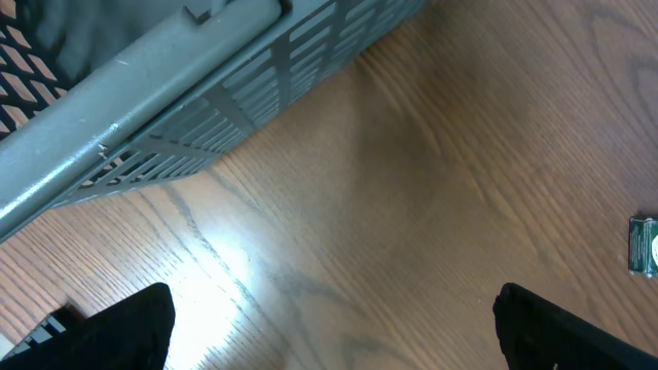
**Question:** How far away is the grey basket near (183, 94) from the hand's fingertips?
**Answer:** about 9.1 centimetres

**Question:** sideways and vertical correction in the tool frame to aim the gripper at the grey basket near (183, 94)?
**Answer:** left by 5.4 centimetres, then up by 4.9 centimetres

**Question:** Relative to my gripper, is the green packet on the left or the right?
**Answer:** right

